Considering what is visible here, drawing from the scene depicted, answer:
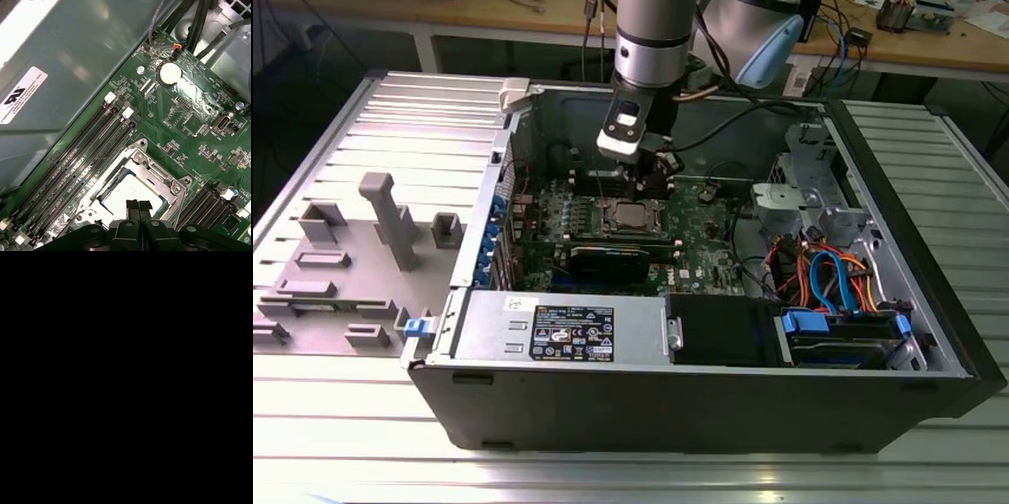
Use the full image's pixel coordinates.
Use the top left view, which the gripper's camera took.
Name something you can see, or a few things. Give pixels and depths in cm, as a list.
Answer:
- green motherboard (204, 136): 19.8 cm
- white label (17, 96): 8.7 cm

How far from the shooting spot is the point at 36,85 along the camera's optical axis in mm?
95

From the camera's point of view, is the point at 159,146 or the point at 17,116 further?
the point at 159,146

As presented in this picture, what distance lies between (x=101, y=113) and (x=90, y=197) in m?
0.080

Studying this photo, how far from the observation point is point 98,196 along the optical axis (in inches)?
7.61

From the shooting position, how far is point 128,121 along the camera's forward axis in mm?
193

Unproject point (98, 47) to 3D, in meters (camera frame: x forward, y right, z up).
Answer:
(0.126, -0.017, 0.047)

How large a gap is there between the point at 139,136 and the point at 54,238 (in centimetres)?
12.9

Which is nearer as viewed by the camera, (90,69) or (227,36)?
(90,69)

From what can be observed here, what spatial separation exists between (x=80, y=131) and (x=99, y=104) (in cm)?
3.1

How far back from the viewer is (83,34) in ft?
0.323

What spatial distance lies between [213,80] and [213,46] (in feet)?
0.135

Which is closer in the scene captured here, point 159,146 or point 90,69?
point 90,69

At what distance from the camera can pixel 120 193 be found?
0.622 feet

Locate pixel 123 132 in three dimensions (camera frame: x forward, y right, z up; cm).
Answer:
(19.5, -0.2, -0.7)

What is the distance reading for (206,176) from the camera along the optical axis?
0.198 meters

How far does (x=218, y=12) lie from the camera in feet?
0.709

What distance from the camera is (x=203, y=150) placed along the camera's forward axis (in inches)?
7.79
